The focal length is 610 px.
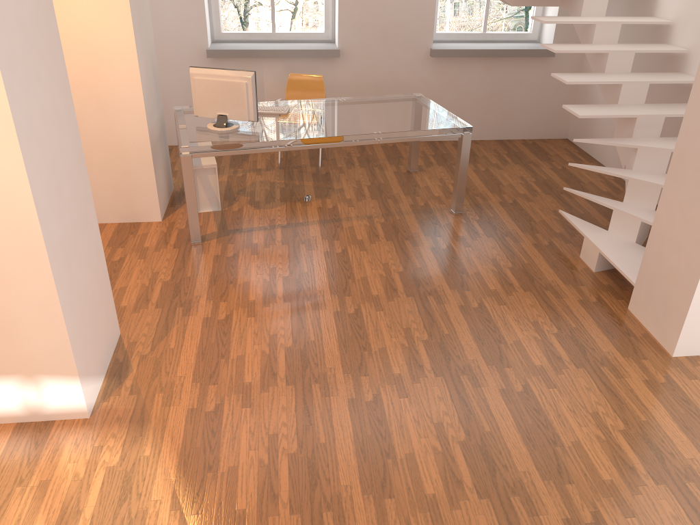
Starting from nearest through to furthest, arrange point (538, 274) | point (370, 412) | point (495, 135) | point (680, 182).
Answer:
point (370, 412) < point (680, 182) < point (538, 274) < point (495, 135)

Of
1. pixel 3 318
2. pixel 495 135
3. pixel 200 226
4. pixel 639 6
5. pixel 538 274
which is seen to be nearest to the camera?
pixel 3 318

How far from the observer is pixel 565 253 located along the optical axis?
4533 millimetres

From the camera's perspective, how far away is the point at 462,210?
5.11m

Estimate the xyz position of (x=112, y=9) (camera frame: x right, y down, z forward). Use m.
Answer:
(-1.60, -1.71, 4.09)

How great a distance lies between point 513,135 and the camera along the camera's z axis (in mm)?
6904

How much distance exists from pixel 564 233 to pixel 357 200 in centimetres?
174

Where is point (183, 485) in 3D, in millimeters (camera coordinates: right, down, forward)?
(-716, 961, 2609)

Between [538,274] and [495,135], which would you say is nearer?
[538,274]

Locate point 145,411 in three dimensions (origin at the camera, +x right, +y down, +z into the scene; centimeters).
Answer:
(-101, 74, 300)

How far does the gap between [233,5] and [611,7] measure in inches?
180

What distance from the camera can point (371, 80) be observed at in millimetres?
6423

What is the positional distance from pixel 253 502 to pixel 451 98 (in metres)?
5.17

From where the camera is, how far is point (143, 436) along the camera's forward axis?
9.36ft

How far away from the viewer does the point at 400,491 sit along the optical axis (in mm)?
2603

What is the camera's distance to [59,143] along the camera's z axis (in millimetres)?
2687

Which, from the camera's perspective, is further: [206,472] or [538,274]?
[538,274]

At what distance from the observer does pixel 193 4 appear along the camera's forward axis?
19.3 ft

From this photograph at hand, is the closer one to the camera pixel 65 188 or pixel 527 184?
pixel 65 188

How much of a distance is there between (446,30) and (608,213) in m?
4.25

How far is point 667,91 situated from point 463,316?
3024mm

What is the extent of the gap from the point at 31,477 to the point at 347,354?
1637mm

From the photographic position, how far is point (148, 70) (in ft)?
15.1
